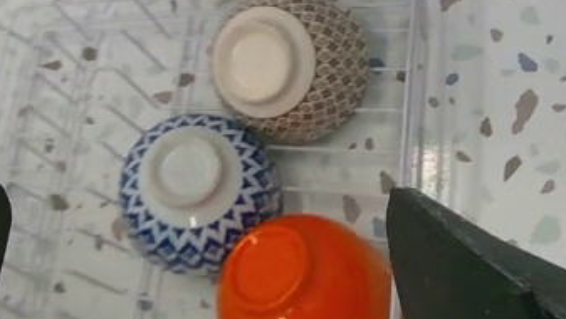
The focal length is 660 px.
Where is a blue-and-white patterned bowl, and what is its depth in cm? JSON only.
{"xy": [200, 183], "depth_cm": 41.3}
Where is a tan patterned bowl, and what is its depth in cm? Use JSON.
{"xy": [291, 46], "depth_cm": 41.8}
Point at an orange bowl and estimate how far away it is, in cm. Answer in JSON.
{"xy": [306, 289], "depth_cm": 35.5}
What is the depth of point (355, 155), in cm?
47.2
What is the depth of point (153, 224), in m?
0.422
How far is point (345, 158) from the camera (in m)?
0.474
